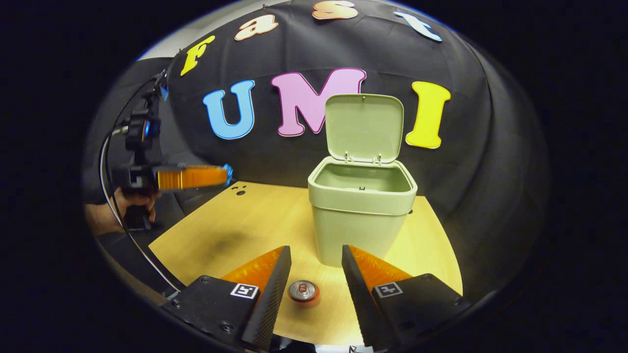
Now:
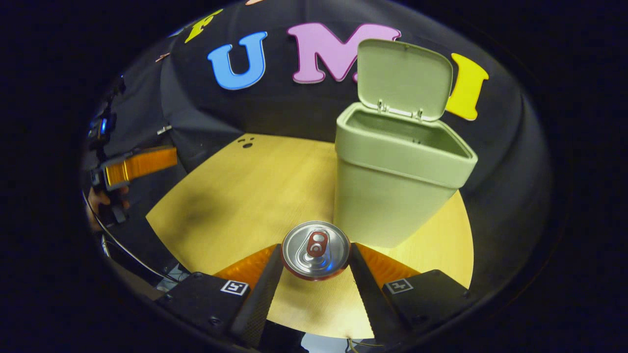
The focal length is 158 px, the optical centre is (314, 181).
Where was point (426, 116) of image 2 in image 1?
[384, 159]
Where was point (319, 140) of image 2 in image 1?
[303, 188]
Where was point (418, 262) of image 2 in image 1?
hidden
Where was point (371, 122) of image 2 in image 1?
[341, 171]
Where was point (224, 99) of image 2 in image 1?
[219, 147]
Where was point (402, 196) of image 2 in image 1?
[365, 227]
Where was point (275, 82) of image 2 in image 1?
[263, 134]
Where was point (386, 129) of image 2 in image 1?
[355, 174]
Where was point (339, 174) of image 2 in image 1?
[315, 216]
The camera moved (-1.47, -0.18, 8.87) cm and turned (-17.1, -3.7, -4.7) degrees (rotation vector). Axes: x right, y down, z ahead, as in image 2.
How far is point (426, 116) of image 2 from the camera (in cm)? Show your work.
Same point in image 1: (384, 159)
Lens distortion: too large to triangulate
Depth by eye ≈ 24.5 cm
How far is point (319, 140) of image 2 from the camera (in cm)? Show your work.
Same point in image 1: (303, 188)
Lens distortion: too large to triangulate
Depth by eye ≈ 71.1 cm
